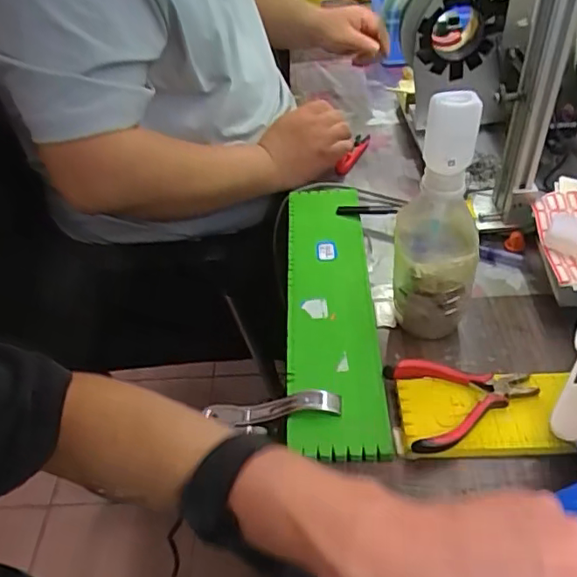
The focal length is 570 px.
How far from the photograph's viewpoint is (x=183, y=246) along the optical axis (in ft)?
2.446

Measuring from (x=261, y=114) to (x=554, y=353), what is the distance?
1.641ft

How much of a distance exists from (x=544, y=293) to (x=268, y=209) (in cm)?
35.7

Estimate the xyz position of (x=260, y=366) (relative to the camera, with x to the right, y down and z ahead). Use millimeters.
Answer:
(-45, 125, 901)

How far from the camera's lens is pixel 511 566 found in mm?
235

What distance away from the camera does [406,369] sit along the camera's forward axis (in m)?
0.473

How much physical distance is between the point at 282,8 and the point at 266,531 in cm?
102.2

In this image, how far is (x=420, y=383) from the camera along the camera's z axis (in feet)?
1.533

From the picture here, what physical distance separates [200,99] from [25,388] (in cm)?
45.1

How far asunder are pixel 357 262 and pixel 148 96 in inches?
11.01

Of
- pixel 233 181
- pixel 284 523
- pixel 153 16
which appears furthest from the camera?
pixel 233 181

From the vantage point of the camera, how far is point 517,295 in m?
0.556

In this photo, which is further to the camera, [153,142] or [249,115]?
[249,115]

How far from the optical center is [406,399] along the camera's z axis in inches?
17.99

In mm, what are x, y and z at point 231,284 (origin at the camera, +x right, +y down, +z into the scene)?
(-75, -5, 744)

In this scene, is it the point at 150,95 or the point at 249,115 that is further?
the point at 249,115

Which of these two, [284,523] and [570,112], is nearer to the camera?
[284,523]

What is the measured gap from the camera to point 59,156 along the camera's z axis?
54.8cm

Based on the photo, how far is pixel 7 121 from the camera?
73.1 centimetres

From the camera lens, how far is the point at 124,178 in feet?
1.885

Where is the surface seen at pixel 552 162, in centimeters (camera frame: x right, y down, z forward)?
(31.6, -15.1, 67.7)

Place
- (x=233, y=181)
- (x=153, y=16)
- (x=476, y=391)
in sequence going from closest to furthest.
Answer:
(x=476, y=391), (x=153, y=16), (x=233, y=181)

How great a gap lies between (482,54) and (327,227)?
30.3 cm
